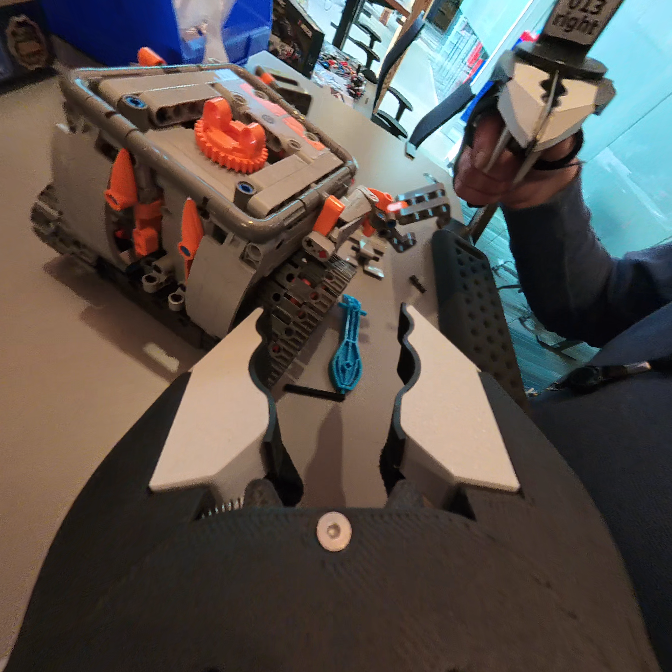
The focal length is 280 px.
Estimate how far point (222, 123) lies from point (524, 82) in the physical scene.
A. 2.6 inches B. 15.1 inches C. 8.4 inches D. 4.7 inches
C
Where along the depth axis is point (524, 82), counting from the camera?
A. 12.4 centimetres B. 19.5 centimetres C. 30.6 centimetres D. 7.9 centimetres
B
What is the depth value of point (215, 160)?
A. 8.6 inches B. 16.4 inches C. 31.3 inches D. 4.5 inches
D
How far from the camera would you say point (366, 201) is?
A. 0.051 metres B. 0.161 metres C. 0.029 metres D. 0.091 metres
B
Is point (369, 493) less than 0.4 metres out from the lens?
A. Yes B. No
A
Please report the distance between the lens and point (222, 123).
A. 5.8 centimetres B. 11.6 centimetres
B
